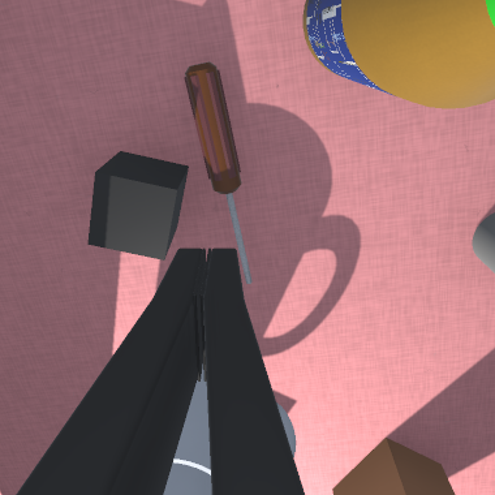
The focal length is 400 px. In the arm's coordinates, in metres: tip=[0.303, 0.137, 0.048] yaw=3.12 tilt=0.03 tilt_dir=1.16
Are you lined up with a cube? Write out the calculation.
Cube: pixel (137, 205)
Going straight down, the gripper lands at: (228, 163)
Gap right in the image ≈ -0.047 m
Gap up in the image ≈ -0.015 m
Image right, in the arm's axes = (cos(yaw), sin(yaw)) = (cos(3.12), sin(3.12)) = (-1.000, 0.022)
Image up, in the arm's axes = (-sin(yaw), cos(yaw)) = (-0.022, -1.000)
Move = gap right * image right + gap up * image up = -0.047 * (-1.000, 0.022) + (-0.015) * (-0.022, -1.000) = (0.047, 0.014) m
New position = tip + move = (0.303, 0.137) + (0.047, 0.014) = (0.350, 0.151) m
Length of the move = sqrt(0.047^2 + 0.014^2) = 0.049 m
Lined up (within 0.02 m)? 0.049 >= 0.02, so no
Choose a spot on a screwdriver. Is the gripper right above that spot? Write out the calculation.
Screwdriver: pixel (216, 140)
Going straight down, the gripper lands at: (228, 163)
Gap right in the image ≈ -0.006 m
Gap up in the image ≈ 0.014 m
Image right, in the arm's axes = (cos(yaw), sin(yaw)) = (cos(3.12), sin(3.12)) = (-1.000, 0.022)
Image up, in the arm's axes = (-sin(yaw), cos(yaw)) = (-0.022, -1.000)
Move = gap right * image right + gap up * image up = -0.006 * (-1.000, 0.022) + 0.014 * (-0.022, -1.000) = (0.006, -0.014) m
New position = tip + move = (0.303, 0.137) + (0.006, -0.014) = (0.309, 0.123) m
Length of the move = sqrt(0.006^2 + (-0.014)^2) = 0.015 m
Lined up (within 0.02 m)? 0.015 < 0.02, so yes
